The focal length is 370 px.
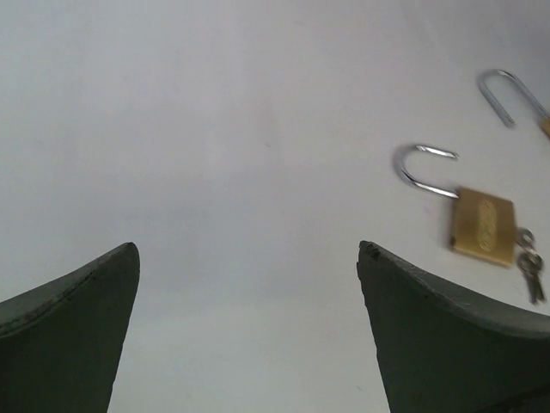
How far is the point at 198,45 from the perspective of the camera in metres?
0.427

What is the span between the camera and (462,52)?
0.455 metres

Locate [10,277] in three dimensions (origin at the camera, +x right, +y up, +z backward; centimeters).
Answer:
(-22.3, -6.0, -29.5)

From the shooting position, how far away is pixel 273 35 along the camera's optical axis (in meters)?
0.444

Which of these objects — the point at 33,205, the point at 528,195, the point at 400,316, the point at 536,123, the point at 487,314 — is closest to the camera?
the point at 487,314

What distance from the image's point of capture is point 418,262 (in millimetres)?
332

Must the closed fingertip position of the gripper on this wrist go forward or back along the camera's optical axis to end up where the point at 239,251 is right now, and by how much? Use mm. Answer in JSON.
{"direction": "forward", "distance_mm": 173}

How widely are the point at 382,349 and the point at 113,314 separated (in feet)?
0.294

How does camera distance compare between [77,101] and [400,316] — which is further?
[77,101]

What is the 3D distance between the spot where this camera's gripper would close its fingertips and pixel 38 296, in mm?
78

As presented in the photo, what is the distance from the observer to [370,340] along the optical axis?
30.0cm

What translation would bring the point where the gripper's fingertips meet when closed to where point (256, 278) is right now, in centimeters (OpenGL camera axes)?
(-0.5, -4.3, -16.4)

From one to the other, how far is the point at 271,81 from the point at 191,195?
6.46 inches

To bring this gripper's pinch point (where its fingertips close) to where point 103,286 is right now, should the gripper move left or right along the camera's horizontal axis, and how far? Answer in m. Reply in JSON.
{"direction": "left", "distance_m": 0.041}

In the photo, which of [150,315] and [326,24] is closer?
[150,315]

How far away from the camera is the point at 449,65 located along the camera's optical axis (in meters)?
0.443

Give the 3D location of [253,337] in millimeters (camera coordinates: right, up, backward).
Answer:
(-18, -104, -292)

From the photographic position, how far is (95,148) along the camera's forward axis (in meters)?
0.355

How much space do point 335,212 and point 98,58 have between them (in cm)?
31.6

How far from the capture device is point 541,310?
1.062 ft

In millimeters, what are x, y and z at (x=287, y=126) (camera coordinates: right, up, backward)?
(12, 82, -385)

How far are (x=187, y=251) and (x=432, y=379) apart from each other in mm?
254

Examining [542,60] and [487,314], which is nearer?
[487,314]

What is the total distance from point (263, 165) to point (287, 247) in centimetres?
8.6

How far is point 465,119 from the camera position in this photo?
409 mm

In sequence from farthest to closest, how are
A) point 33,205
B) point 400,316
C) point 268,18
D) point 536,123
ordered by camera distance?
point 268,18
point 536,123
point 33,205
point 400,316

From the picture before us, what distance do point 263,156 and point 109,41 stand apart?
23.7 centimetres
